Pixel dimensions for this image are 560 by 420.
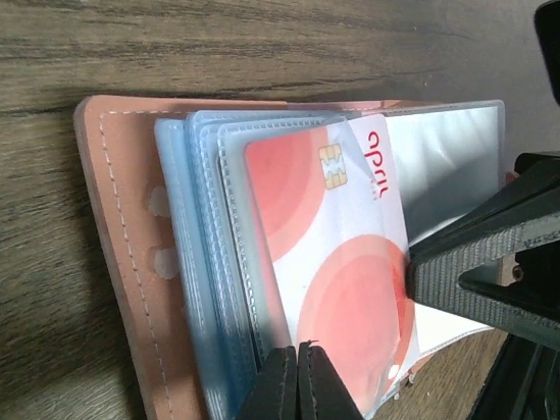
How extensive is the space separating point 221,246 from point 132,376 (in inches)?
1.30

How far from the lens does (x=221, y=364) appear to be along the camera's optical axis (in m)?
0.09

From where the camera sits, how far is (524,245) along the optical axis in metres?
0.12

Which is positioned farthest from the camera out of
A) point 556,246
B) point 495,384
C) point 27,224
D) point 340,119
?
point 495,384

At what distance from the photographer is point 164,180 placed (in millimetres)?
86

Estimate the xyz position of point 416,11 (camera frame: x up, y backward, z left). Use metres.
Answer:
(0.101, -0.203, -0.070)

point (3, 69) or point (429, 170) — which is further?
point (429, 170)

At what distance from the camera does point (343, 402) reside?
2.50 inches

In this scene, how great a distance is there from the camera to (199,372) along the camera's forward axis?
0.273ft

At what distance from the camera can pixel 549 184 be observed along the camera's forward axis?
135mm

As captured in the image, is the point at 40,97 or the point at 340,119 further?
the point at 340,119

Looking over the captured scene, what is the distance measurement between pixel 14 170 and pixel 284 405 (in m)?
0.06

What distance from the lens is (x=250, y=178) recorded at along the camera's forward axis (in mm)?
90

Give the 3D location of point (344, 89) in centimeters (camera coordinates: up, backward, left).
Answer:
(4.5, -15.0, -2.4)

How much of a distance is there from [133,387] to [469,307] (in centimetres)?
10.1

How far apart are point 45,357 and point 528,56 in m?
0.46

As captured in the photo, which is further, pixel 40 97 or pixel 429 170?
pixel 429 170

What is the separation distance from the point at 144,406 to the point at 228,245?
39 mm

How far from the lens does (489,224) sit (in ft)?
0.41

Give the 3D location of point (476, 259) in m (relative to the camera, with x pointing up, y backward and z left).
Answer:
(-0.015, -0.121, -0.061)

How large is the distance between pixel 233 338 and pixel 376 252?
0.05m

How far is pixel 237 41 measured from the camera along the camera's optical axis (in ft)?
0.38

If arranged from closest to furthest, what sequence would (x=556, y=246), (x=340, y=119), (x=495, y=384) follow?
1. (x=340, y=119)
2. (x=556, y=246)
3. (x=495, y=384)
